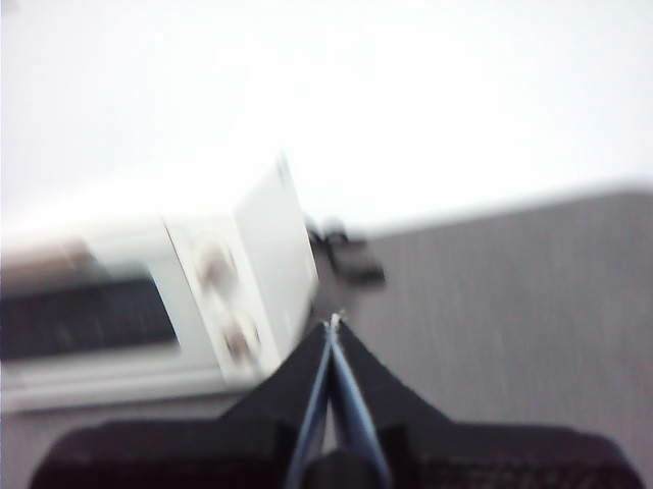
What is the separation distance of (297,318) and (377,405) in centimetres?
44.2

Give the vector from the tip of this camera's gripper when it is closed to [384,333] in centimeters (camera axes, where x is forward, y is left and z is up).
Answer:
(39.3, -5.7, -7.8)

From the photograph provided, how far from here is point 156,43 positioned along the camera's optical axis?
0.698 m

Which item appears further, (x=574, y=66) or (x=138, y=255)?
(x=574, y=66)

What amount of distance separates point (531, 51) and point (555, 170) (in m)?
0.192

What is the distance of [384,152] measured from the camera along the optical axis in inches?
29.62

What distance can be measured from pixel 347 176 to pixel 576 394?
0.490m

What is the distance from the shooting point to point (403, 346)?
0.496 meters

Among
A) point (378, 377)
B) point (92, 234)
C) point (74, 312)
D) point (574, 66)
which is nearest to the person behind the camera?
point (378, 377)

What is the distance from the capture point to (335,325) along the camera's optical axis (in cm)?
12.5

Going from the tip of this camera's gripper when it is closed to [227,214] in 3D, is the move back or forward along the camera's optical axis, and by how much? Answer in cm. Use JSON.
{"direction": "forward", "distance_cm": 25.9}

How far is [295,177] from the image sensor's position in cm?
77.9

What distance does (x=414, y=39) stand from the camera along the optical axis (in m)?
0.679

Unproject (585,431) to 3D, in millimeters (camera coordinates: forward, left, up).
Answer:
(352, -190, -144)

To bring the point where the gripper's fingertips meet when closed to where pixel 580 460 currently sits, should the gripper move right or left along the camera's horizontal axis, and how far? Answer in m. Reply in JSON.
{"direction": "right", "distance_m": 0.029}

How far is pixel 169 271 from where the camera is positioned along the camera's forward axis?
0.423 meters

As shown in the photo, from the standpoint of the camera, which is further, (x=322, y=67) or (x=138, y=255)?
(x=322, y=67)

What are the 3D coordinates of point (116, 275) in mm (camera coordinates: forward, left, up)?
(435, 205, -31)

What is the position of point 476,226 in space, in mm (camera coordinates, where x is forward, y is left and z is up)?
(747, -231, 27)

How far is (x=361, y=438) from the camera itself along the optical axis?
8.4 cm

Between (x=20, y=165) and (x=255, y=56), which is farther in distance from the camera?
(x=20, y=165)

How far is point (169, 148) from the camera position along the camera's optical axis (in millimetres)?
765

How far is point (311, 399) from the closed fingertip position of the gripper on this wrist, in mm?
47

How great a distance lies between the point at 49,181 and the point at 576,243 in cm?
84.5

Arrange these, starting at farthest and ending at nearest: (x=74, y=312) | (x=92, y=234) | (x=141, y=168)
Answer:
1. (x=141, y=168)
2. (x=74, y=312)
3. (x=92, y=234)

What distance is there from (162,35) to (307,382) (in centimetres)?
73.4

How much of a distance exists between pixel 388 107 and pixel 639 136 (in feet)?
1.288
